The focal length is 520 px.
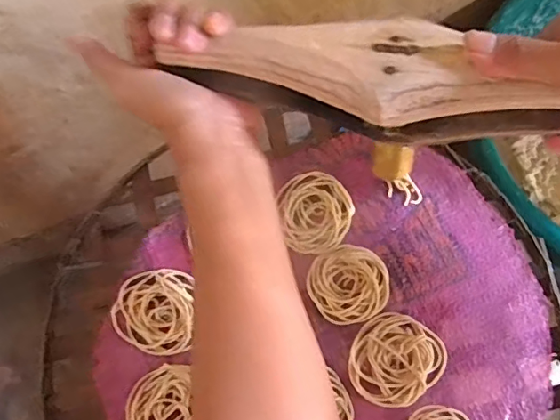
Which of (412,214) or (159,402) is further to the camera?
(412,214)

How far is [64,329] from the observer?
1.434 feet

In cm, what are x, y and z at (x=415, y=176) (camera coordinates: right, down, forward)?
(11.9, -2.8, 44.3)

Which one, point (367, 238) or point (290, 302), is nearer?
point (290, 302)

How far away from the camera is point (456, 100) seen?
29.9 centimetres

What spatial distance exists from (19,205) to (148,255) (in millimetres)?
294

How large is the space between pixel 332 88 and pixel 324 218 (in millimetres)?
144

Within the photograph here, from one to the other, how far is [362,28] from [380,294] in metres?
0.19

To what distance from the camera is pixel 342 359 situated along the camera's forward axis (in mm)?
386

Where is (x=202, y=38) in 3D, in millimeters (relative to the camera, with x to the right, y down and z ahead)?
(-44, -100, 337)

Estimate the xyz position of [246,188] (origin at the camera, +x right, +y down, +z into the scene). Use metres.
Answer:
(-0.020, -0.012, 0.344)

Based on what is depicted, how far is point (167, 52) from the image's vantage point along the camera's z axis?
35.0 cm

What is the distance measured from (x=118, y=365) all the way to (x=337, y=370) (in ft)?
0.57

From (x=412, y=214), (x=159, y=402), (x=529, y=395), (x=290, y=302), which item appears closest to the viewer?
(x=290, y=302)

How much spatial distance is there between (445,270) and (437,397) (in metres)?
0.10

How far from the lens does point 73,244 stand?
0.47 meters

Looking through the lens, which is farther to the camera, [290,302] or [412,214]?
[412,214]

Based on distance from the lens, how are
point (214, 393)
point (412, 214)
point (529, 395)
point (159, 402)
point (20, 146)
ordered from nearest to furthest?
1. point (214, 393)
2. point (529, 395)
3. point (159, 402)
4. point (412, 214)
5. point (20, 146)

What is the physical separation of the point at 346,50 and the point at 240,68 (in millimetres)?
68

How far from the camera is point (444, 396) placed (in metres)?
0.36

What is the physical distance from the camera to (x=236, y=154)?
352 millimetres

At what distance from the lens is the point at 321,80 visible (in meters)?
0.32

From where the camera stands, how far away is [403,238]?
0.42 meters
